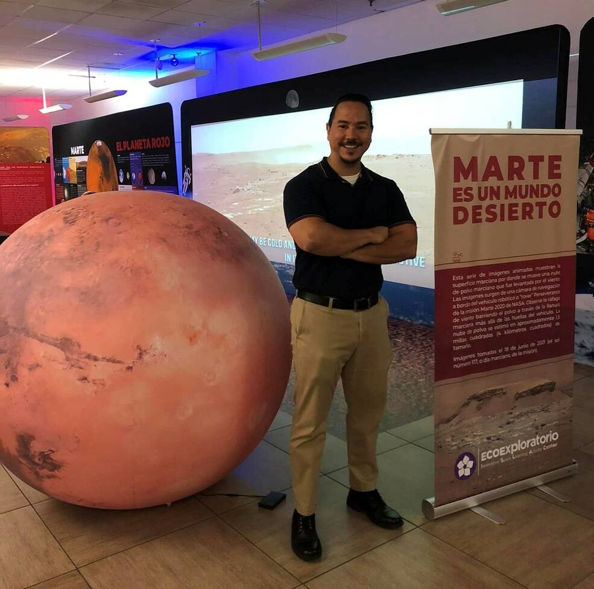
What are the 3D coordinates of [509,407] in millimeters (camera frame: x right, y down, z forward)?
(1000, 530, 2879)

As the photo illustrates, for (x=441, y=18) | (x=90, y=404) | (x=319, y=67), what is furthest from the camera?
(x=319, y=67)

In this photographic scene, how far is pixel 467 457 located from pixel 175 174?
343 inches

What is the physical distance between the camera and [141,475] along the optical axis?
2.48 meters

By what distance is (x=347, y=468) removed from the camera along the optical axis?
10.6 feet

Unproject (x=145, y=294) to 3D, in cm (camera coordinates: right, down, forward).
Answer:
(-59, 0, 238)

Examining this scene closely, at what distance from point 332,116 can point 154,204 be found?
2.83 feet

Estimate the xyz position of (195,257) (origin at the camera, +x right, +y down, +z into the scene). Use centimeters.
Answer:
(-42, -15, 254)

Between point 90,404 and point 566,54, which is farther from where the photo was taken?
point 566,54

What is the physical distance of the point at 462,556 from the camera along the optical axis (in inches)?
96.7

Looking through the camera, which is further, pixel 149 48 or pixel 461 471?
pixel 149 48

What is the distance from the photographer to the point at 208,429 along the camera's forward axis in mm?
2502

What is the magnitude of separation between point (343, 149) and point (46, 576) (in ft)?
6.65

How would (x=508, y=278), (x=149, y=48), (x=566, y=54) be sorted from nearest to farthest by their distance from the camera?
1. (x=508, y=278)
2. (x=566, y=54)
3. (x=149, y=48)

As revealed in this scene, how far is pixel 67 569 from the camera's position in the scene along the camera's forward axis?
2385mm

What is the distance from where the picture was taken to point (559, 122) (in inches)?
182

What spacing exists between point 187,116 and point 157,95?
243cm

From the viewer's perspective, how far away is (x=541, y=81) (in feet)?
16.3

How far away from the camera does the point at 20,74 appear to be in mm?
11992

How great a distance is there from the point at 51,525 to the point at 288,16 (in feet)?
22.6

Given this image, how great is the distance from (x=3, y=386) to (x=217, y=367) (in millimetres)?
844

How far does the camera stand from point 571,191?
9.69ft

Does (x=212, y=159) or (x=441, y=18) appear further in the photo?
(x=212, y=159)
